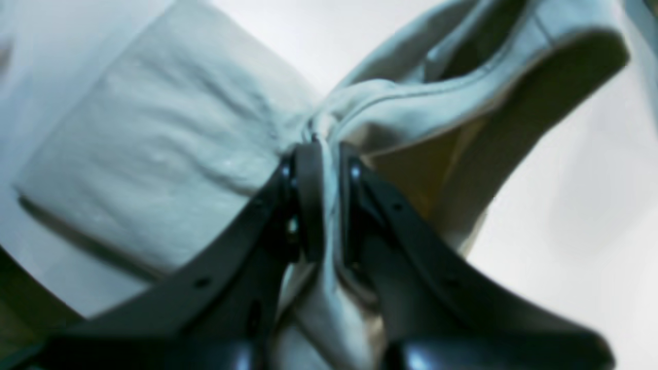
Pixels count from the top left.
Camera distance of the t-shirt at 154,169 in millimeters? 168 mm
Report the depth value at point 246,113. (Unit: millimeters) 188 mm
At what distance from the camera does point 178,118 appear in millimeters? 179 mm
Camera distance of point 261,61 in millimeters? 210 mm
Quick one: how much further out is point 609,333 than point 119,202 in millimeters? 105 mm
